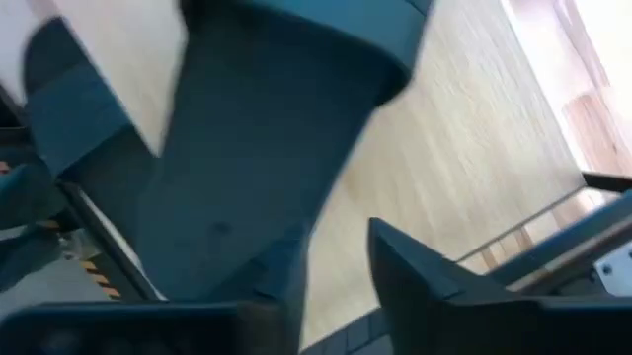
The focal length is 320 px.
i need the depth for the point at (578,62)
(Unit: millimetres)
319mm
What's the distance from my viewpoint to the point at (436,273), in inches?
2.7in
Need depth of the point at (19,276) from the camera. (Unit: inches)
38.9in
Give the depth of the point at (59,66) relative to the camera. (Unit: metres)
0.250m
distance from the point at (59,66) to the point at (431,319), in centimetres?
31.2cm
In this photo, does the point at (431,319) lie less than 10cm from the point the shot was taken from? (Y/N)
Y
